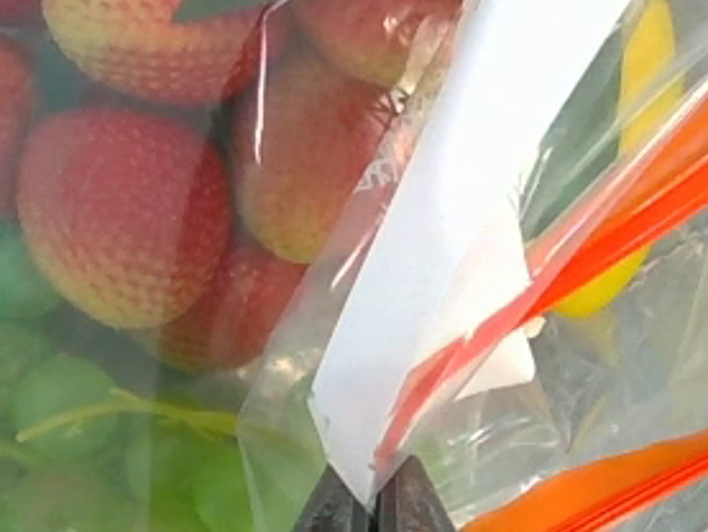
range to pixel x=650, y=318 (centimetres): 26.7
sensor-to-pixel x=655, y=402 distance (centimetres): 26.4
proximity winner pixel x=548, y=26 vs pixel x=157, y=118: pixel x=548, y=26
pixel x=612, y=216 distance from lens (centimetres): 12.3
